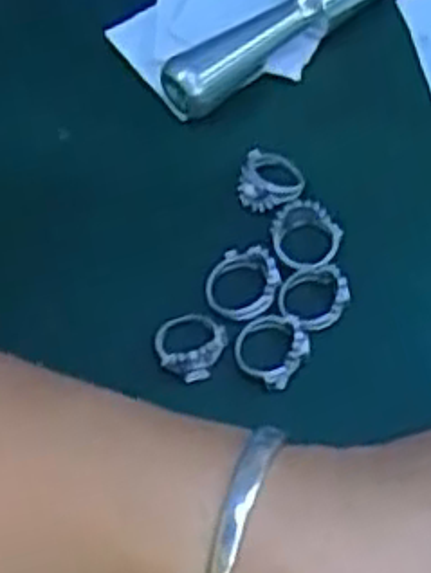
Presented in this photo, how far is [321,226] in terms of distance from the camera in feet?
1.109

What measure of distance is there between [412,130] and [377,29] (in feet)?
0.154

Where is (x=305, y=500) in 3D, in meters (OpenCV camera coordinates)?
(0.020, 0.048, 0.236)

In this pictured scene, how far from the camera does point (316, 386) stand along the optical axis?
323 millimetres

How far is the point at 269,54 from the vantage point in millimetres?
376

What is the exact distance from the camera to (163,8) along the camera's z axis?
393 mm

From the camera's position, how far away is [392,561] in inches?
8.70

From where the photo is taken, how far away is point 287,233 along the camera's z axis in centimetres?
34.4

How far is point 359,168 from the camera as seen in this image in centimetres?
35.9

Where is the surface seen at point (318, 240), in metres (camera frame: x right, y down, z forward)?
(0.033, -0.015, 0.341)

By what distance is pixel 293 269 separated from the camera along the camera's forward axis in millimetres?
333

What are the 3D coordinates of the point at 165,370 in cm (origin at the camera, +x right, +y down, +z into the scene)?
(-1.5, 2.5, 32.2)

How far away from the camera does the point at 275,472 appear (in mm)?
243
